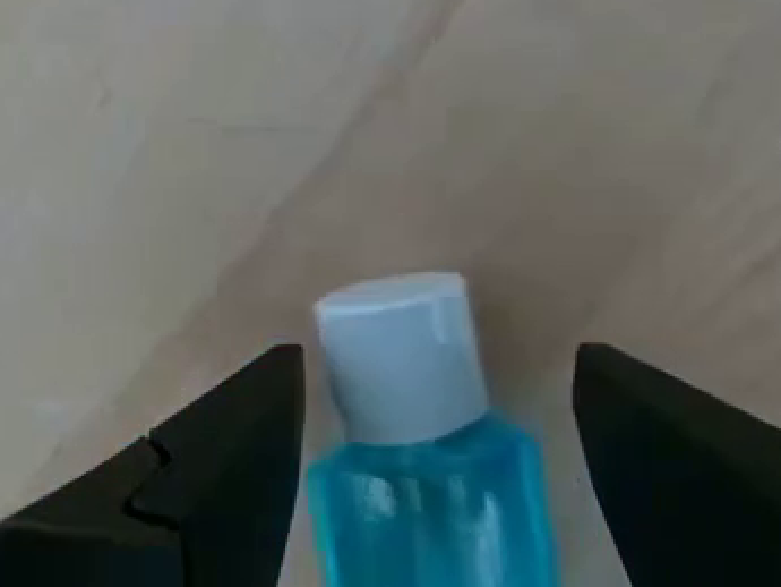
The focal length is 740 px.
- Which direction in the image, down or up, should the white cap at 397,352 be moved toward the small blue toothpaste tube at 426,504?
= down
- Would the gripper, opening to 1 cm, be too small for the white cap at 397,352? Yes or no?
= Yes
